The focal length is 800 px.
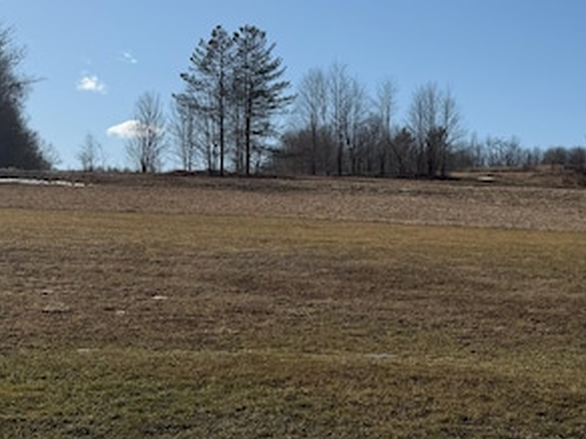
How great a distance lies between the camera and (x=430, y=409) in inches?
217

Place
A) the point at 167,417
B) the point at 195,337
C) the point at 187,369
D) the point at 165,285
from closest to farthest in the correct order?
the point at 167,417 < the point at 187,369 < the point at 195,337 < the point at 165,285

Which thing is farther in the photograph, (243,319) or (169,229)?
(169,229)

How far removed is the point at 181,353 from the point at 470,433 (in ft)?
8.78

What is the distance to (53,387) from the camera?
5.62 meters

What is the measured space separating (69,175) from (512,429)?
3853 cm

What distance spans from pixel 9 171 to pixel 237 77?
22061mm

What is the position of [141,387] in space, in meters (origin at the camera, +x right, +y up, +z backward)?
(-1.07, -1.18, -5.68)

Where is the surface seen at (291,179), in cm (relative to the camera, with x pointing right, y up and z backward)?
(-9, 233, -4618)

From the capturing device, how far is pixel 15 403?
206 inches

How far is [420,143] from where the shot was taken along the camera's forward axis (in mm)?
72337

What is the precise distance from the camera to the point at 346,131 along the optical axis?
72307 millimetres

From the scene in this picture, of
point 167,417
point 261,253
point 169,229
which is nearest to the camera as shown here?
point 167,417

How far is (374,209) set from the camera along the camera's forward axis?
2937 cm

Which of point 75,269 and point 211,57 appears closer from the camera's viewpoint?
point 75,269

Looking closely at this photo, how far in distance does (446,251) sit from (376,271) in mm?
3538

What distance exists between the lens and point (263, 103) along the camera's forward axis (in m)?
58.8

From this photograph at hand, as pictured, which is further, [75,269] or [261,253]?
[261,253]

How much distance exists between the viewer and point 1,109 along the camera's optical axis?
208 ft

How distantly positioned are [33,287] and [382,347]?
4.63 m

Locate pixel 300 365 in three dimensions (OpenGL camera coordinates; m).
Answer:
(0.05, -1.16, -6.51)

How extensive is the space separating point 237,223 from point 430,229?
5.21 metres

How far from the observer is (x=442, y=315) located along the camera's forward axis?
9.23 meters
